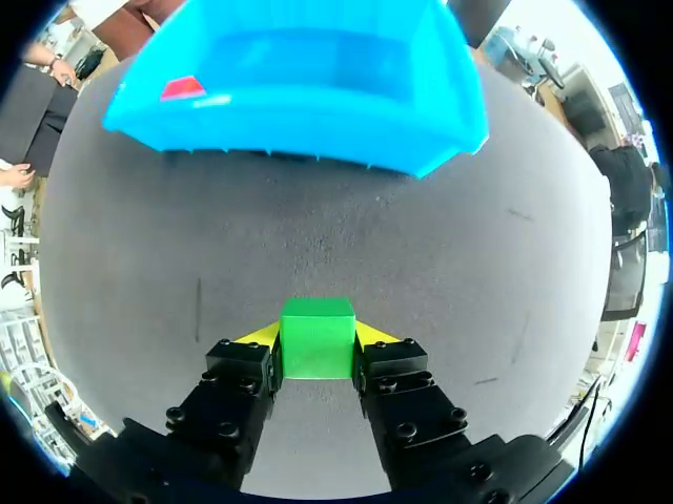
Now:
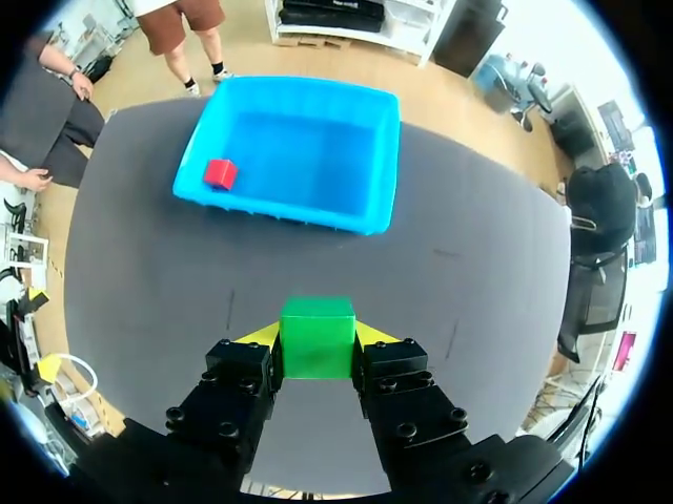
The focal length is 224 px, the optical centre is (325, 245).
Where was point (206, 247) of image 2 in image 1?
[162, 212]
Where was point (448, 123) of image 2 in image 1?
hidden
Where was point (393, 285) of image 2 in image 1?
[461, 260]
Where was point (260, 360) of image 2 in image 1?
on the gripper
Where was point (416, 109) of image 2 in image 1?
hidden
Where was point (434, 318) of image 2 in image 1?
[508, 310]
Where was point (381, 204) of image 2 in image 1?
[457, 107]
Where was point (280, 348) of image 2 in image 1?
on the gripper
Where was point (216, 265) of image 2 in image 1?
[173, 238]
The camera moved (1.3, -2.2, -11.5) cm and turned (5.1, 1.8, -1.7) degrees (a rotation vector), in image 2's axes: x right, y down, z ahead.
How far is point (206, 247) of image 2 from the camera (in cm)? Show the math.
Match in image 1: (162, 212)
Lens distortion: too large to triangulate
Depth by eye: about 26.5 cm
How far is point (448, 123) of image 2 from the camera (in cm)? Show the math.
Match in image 1: hidden, so can't triangulate
Depth by eye: about 104.2 cm
